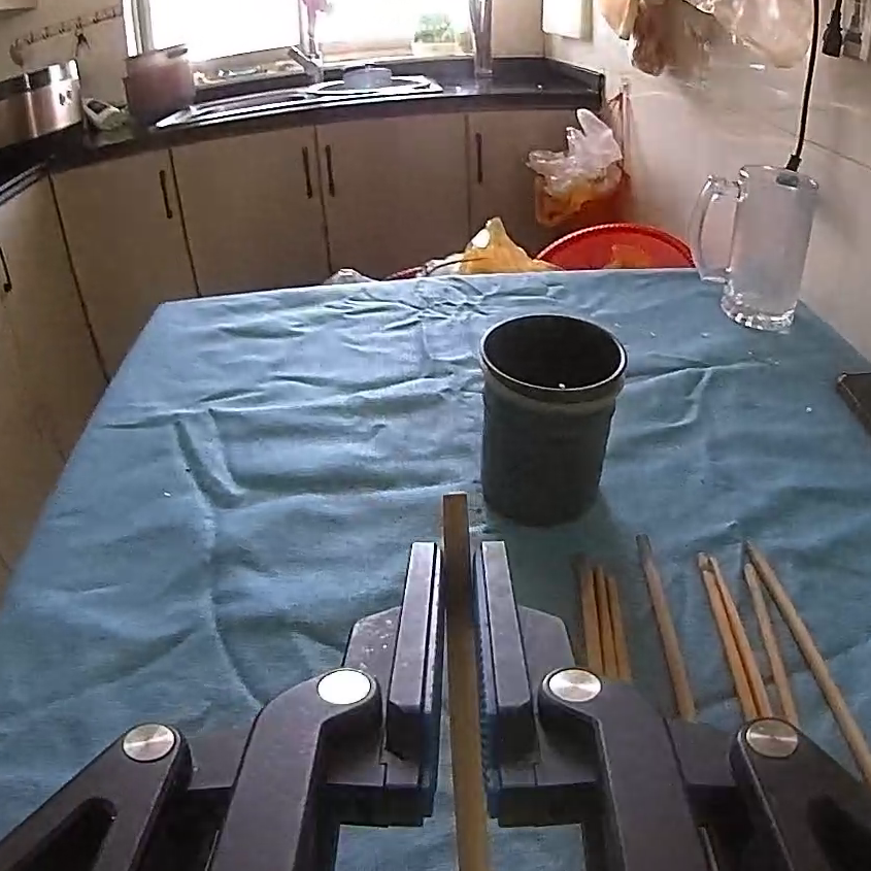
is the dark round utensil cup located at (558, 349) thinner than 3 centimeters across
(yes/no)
No.
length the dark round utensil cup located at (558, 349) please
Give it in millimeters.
I'd guess 126 millimeters.
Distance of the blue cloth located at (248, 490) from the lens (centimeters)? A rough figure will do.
I'd say 40 centimeters.
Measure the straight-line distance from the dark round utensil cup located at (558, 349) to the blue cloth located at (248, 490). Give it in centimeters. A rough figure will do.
approx 22 centimeters
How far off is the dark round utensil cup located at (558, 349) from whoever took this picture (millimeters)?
Close to 381 millimeters.
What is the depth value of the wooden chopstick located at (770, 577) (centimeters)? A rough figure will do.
That's 33 centimeters.
